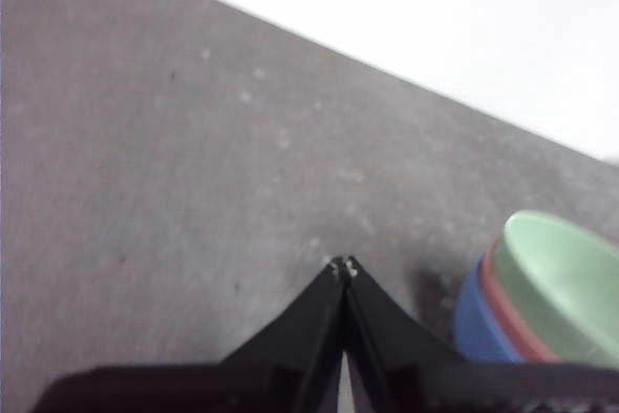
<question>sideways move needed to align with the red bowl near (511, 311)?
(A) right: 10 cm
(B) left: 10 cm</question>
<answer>(A) right: 10 cm</answer>
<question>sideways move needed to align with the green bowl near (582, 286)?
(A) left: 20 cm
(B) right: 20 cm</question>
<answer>(B) right: 20 cm</answer>
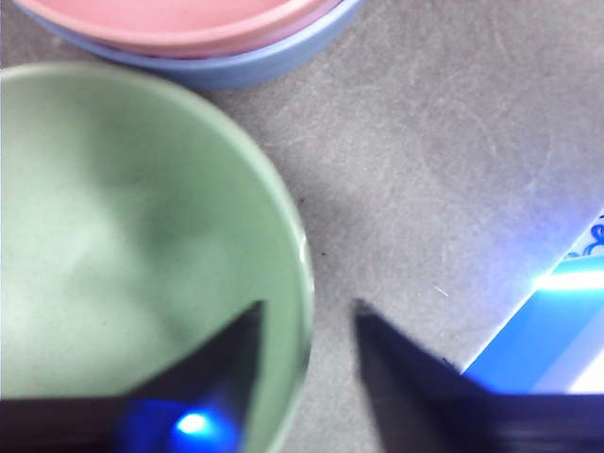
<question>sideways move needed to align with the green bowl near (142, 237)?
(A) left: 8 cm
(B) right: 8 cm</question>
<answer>(A) left: 8 cm</answer>
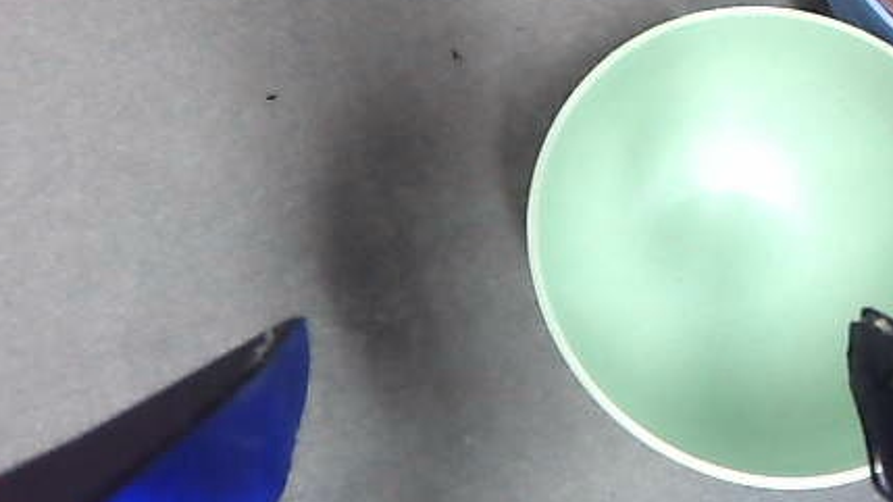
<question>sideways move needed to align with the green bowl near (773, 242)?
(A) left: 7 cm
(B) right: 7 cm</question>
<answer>(B) right: 7 cm</answer>
